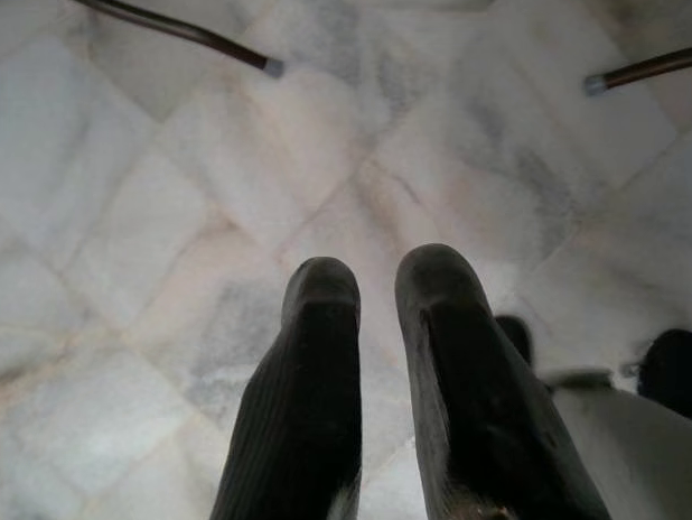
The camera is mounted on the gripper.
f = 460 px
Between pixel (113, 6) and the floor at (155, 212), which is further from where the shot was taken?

It's the floor at (155, 212).

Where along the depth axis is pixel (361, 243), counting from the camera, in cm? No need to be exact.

I'd say 66 centimetres.

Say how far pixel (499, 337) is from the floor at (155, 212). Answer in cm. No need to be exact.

Somewhere around 72 centimetres.

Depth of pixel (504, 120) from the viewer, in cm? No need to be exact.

Looks like 64 centimetres.

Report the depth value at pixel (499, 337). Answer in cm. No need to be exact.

The depth is 7 centimetres.

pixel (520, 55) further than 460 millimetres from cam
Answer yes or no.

Yes.

